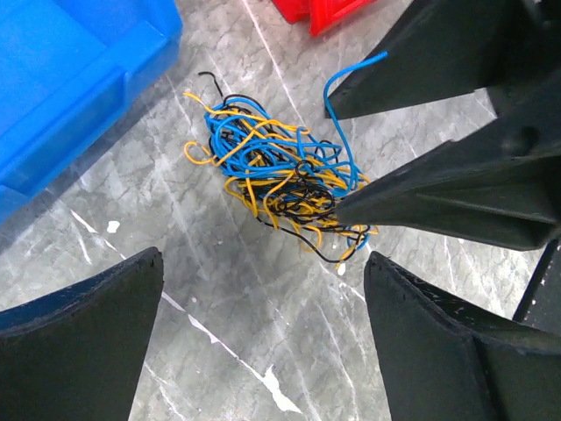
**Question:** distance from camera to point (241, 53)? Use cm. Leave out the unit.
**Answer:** 26

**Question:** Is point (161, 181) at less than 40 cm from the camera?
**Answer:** Yep

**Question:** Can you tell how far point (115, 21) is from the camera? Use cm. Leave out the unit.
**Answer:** 20

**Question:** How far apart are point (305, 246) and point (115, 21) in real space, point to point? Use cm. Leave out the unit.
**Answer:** 17

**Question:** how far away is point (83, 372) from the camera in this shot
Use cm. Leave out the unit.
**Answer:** 9

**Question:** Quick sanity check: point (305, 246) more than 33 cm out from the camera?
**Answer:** Nope

